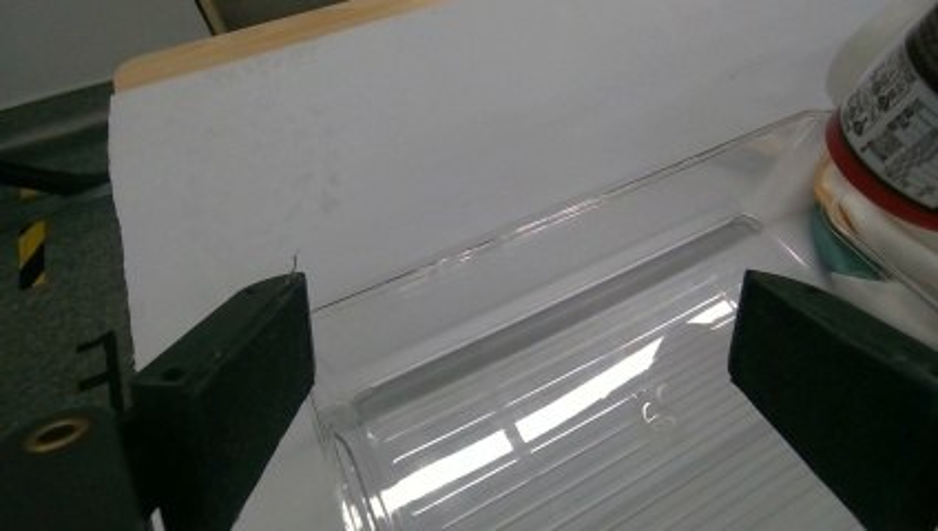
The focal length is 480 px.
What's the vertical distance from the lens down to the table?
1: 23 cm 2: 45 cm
1
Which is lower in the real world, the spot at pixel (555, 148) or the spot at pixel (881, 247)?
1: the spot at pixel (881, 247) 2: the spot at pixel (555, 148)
2
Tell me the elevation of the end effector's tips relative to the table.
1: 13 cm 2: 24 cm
1
